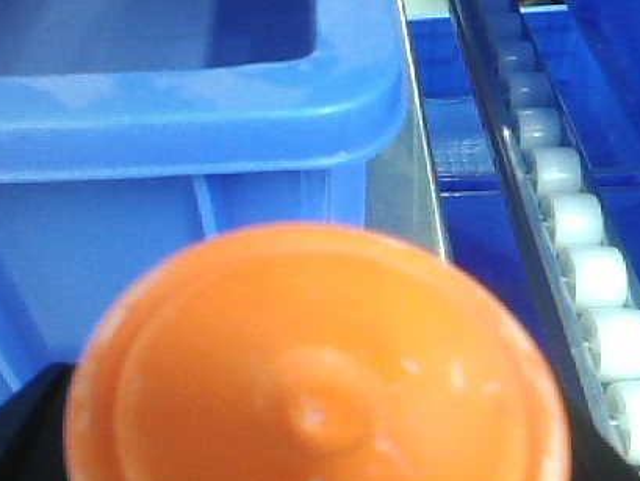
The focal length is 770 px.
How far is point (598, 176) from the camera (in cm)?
41.1
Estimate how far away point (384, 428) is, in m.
0.07
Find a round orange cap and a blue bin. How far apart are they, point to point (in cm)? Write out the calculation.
Round orange cap: at (316, 398), depth ~ 7.5 cm
Blue bin: at (113, 99), depth ~ 15.7 cm
Difference in the image plane ~ 5.4 cm
Depth difference = 15.7 - 7.5 = 8.2 cm
Straight-line distance = sqrt(difference in the image plane**2 + depth difference**2) = sqrt(5.4**2 + 8.2**2) = 9.8 cm
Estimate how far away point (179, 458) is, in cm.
7.3
